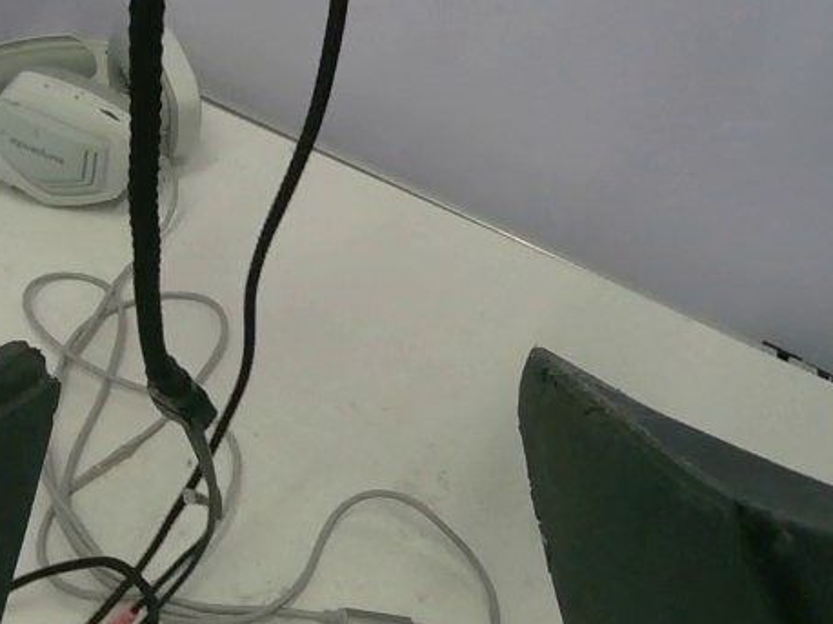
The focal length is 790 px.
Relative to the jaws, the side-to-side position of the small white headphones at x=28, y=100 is 0.182 m left.
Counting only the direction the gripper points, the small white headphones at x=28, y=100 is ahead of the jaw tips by 0.332 m.
